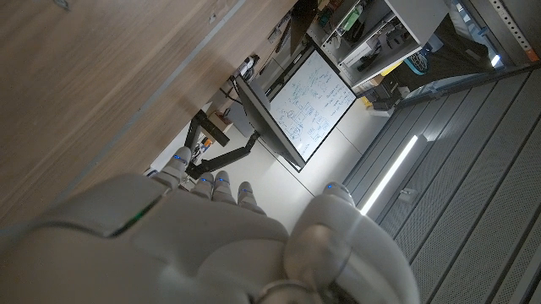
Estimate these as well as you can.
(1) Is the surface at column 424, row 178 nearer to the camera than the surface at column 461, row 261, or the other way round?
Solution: The surface at column 461, row 261
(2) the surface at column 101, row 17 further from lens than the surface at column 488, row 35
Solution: No
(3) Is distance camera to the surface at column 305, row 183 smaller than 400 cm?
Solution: Yes
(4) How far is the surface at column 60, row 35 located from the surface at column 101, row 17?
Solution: Approximately 3 cm
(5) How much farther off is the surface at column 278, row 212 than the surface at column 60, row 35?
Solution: Approximately 226 cm
